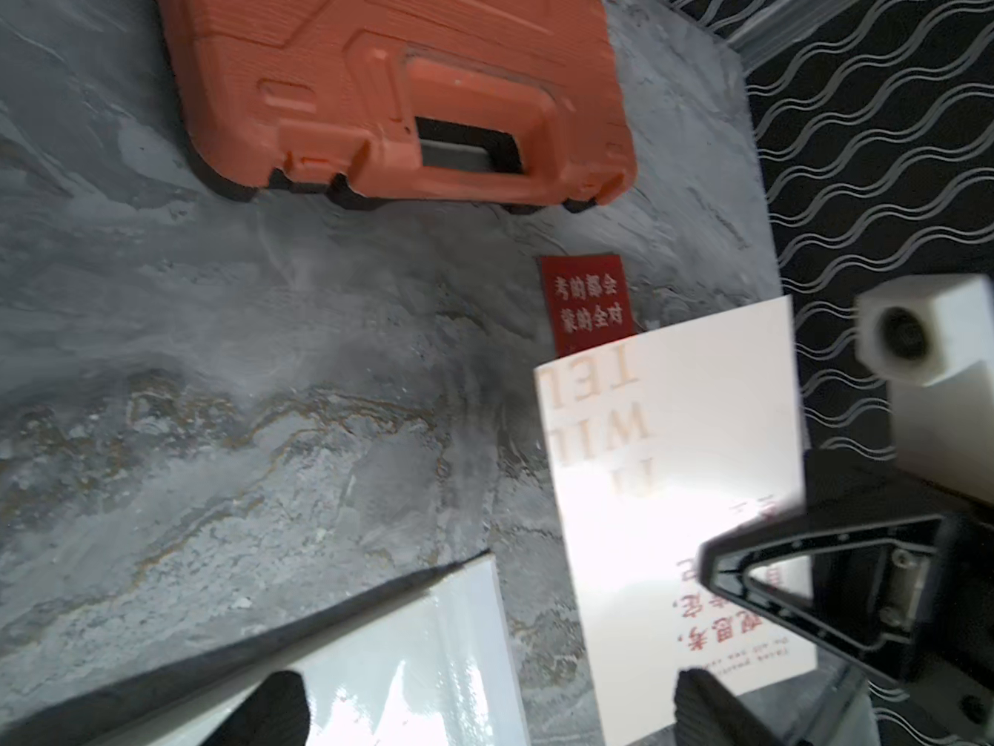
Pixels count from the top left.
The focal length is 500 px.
**Which direction, left or right, do you sweep the white page to get it closer to the gripper, as the camera sees it? Format: JSON**
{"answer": "left"}

**Which side, right or left, should the arm veer to deliberately nudge the white page? Format: JSON**
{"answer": "right"}

**If this photo were printed on thin paper, held up to a light and viewed from the back, on which side would the orange plastic case at (310, 81) be: right or left? Format: JSON**
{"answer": "right"}

